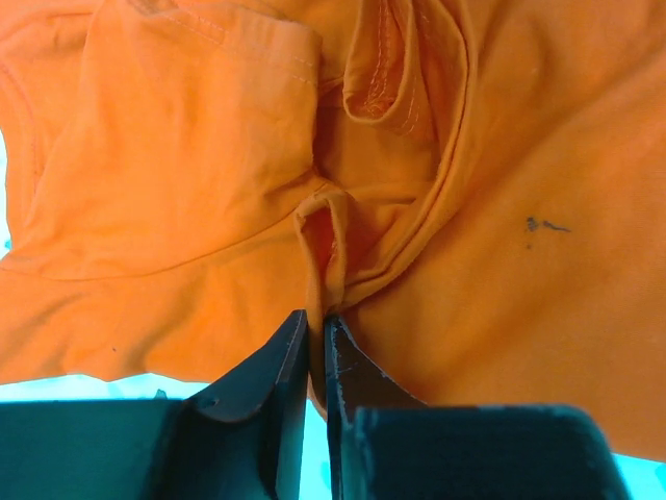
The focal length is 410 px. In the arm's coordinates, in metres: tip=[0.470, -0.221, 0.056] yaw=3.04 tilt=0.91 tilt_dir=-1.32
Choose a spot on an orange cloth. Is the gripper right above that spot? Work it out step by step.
Orange cloth: at (435, 171)
Where the gripper would land: (345, 310)
Error right in the image ≈ 0.037 m
Error up in the image ≈ 0.058 m
Image right, in the arm's axes = (cos(yaw), sin(yaw)) = (cos(3.04), sin(3.04)) = (-0.995, 0.101)
Image up, in the arm's axes = (-sin(yaw), cos(yaw)) = (-0.101, -0.995)
Move = error right × image right + error up × image up = 0.037 × (-0.995, 0.101) + 0.058 × (-0.101, -0.995) = (-0.043, -0.054) m
New position = tip + move = (0.470, -0.221) + (-0.043, -0.054) = (0.427, -0.275) m
Length of the move = √((-0.043)² + (-0.054)²) = 0.069 m
Lined up (within 0.02 m)? 0.069 ≥ 0.02, so no
